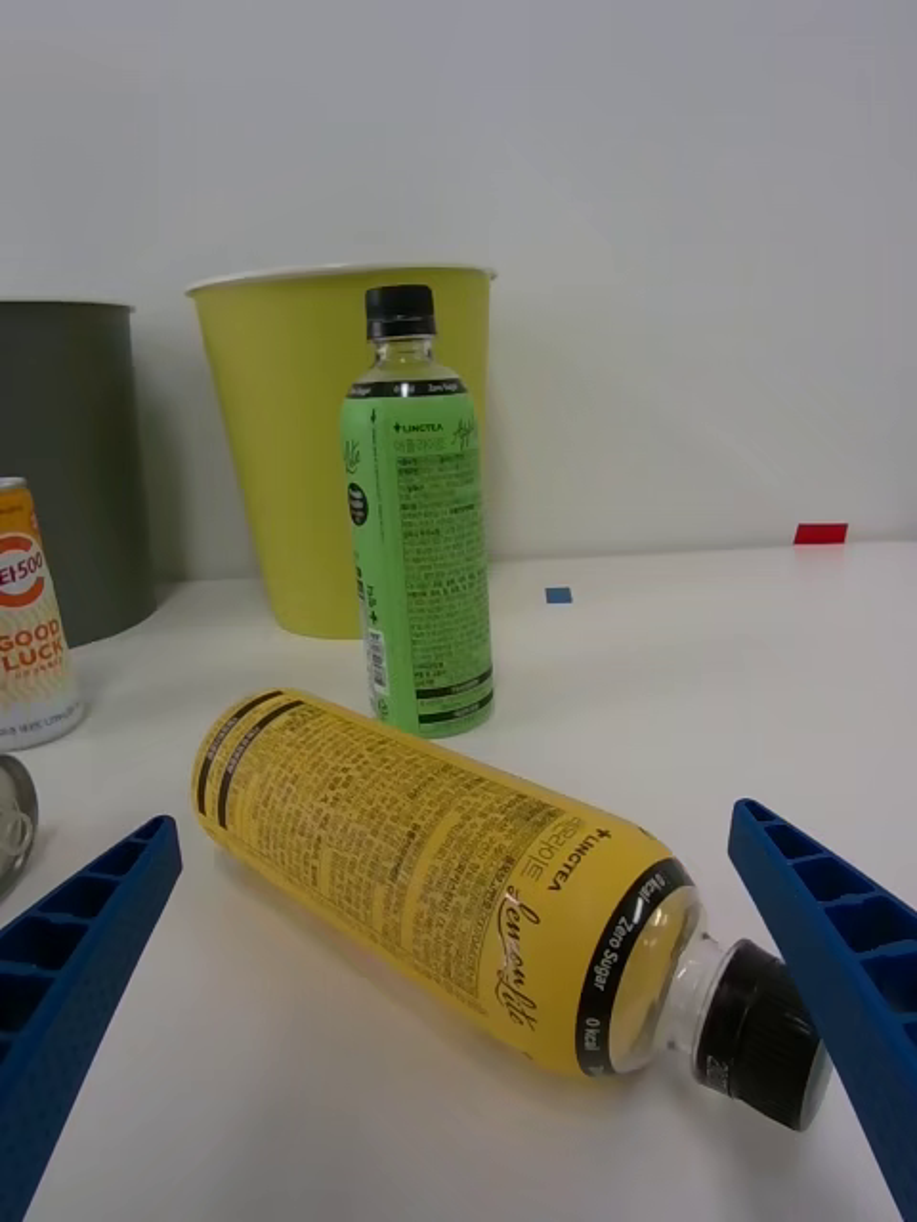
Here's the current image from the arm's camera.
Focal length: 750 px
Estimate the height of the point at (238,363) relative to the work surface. 18.2 centimeters
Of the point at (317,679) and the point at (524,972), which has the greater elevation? the point at (524,972)
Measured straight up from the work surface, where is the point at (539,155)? 31.7 centimeters
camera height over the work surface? 17.8 centimeters
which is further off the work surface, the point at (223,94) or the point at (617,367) the point at (223,94)
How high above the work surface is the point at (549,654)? 0.0 centimeters
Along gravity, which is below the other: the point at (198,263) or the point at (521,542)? the point at (521,542)
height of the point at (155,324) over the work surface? 21.8 centimeters
